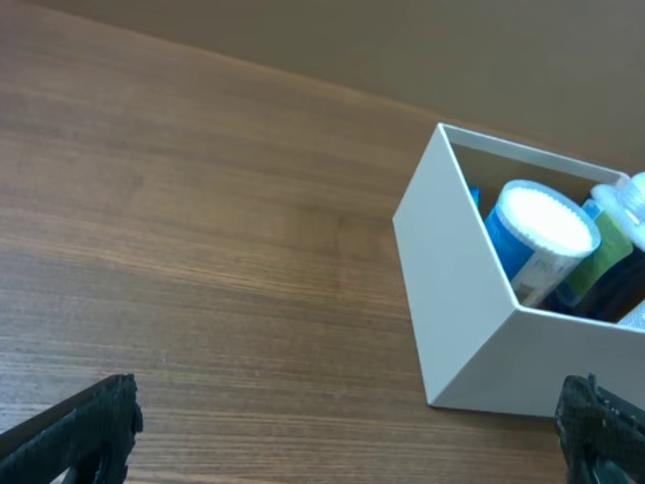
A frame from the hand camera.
From the camera's viewpoint, the farther of the point at [636, 239] and the point at [43, 359] is the point at [636, 239].
Going straight from the point at [436, 410] to the point at [16, 125] covers 38.6 centimetres.
The point at [149, 299] and the point at [188, 285] are 2.5 centimetres apart.
From the lens, the point at [188, 285] is about 29.1 centimetres away.
Between the point at [243, 133] and the point at [636, 239], the distance is 35.3 centimetres.
In camera coordinates, the point at [149, 299] has a depth of 27.6 centimetres.
Ranking the point at [436, 410] and the point at [16, 125] by depth, the farther comes out as the point at [16, 125].
